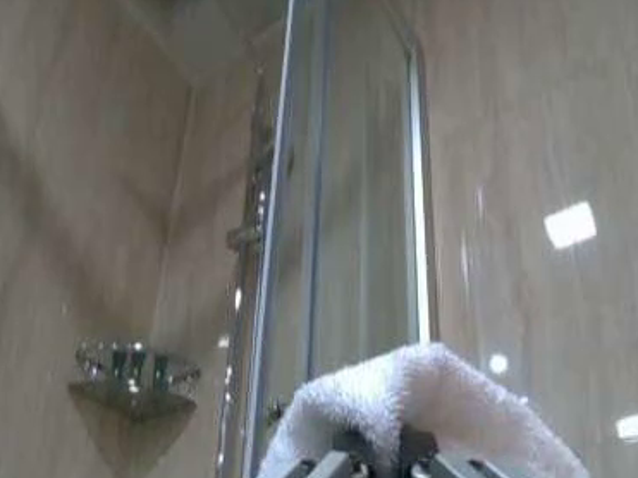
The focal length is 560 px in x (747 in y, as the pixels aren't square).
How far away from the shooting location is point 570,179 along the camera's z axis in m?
1.07

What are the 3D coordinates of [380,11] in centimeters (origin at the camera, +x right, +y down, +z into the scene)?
(15.0, -40.4, 133.2)

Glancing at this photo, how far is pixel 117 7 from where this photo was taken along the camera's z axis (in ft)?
5.82

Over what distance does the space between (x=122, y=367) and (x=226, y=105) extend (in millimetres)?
718

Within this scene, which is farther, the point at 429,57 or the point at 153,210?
the point at 153,210

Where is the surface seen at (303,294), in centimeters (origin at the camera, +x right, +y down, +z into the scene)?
(-2.0, 6.0, 79.9)

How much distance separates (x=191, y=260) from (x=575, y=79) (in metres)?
1.06

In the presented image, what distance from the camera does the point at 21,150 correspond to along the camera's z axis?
1.40 meters

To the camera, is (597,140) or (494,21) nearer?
(597,140)

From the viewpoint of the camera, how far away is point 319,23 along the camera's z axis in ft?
3.62

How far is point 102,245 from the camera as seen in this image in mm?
1537

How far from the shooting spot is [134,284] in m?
1.59

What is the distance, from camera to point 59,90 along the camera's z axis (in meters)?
1.54

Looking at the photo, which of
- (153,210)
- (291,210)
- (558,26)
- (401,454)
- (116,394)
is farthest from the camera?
(153,210)

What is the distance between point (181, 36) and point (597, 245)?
137.3 cm

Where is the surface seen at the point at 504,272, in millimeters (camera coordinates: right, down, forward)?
(366, 49, 1076)

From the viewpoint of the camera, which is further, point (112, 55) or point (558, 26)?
point (112, 55)

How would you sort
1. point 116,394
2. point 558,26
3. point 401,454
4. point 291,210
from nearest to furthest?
point 401,454, point 291,210, point 558,26, point 116,394

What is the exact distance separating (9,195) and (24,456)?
1.483 ft

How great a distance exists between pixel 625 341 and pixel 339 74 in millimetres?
669

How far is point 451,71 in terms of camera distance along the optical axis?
1359 millimetres

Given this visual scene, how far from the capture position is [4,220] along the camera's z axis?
1.33 metres

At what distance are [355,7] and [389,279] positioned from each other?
0.50m
